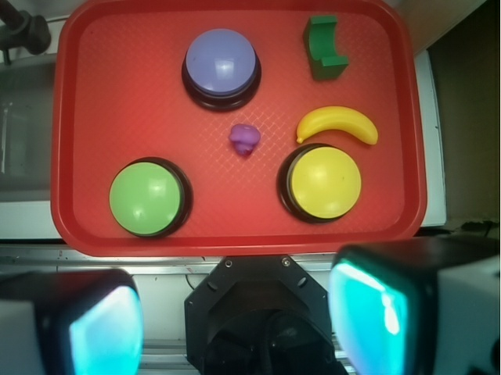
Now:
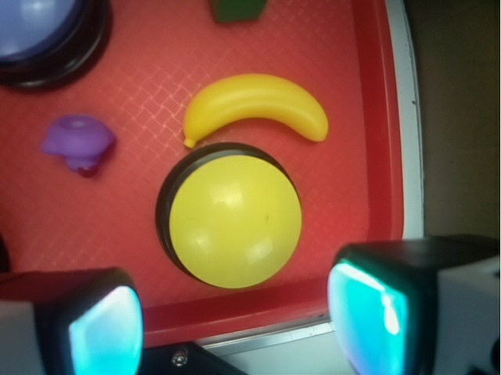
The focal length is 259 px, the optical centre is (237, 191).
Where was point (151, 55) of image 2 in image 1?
[279, 96]
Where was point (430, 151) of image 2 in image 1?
[448, 158]
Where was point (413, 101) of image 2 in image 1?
[436, 127]
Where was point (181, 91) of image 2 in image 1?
[294, 115]
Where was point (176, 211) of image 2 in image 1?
[295, 171]
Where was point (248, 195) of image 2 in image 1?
[332, 167]
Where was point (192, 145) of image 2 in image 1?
[301, 142]
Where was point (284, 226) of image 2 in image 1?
[351, 186]
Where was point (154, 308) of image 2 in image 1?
[269, 236]
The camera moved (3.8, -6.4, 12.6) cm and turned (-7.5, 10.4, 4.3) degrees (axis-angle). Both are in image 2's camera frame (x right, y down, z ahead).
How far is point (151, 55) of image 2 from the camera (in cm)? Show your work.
Match in image 1: (279, 96)
Lens distortion: small
Corrected for the turn = (279, 96) rotated by (7.5, -10.4, -4.3) degrees = (224, 55)
Disparity in x = 224 - 151 = 73 px
Pixels from centre = 224 - 237 = -13 px
Depth = (focal length * move right - pixels from centre * move ahead) / disparity = (259 * 3.8 - (-13) * 12.6) / 73 = (984.2 - (-163.8)) / 73 = 1148 / 73 = 15.7 cm
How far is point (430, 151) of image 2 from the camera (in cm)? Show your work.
Match in image 1: (448, 158)
Lens distortion: too large to triangulate
Depth ~ 19.5 cm
